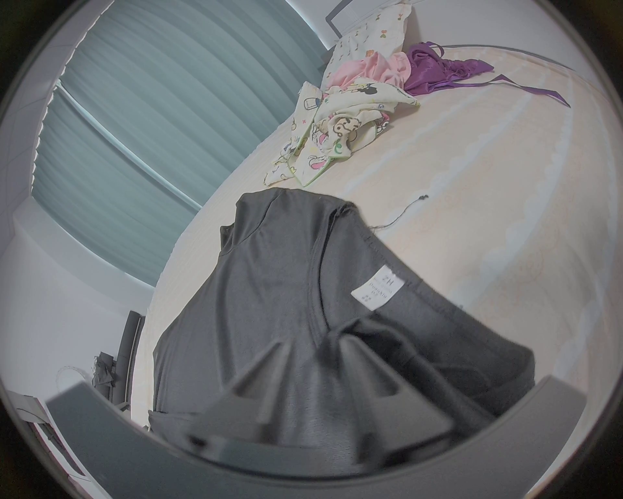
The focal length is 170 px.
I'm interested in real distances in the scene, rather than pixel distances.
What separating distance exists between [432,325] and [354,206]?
4.66 inches

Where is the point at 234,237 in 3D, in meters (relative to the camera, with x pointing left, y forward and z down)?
(0.140, 0.289, -0.022)

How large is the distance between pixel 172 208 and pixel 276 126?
1240mm

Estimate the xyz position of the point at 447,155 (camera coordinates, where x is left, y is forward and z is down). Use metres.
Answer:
(-0.136, 0.125, -0.094)

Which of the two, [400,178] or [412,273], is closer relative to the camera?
[412,273]

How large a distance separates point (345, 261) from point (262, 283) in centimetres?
10.2

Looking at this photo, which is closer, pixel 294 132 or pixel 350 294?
pixel 350 294

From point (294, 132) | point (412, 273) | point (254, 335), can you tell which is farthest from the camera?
point (294, 132)

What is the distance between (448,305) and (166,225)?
209.1 cm

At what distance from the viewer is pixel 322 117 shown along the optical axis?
21.0 centimetres

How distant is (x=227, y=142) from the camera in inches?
46.00

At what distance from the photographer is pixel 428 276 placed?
96mm

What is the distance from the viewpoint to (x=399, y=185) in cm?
14.5

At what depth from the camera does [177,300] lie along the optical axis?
1.289 ft

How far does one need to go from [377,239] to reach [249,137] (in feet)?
5.001

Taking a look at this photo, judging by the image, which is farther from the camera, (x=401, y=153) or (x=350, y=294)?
(x=401, y=153)

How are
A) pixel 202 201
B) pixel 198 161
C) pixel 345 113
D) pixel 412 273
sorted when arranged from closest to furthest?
1. pixel 412 273
2. pixel 345 113
3. pixel 198 161
4. pixel 202 201

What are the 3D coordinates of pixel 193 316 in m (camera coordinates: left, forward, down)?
(0.220, 0.262, 0.125)

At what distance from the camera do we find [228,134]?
112.6 centimetres

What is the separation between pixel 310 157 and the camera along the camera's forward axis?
0.265m

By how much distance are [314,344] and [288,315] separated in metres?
0.040

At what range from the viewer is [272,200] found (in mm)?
252

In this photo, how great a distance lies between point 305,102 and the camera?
0.249m
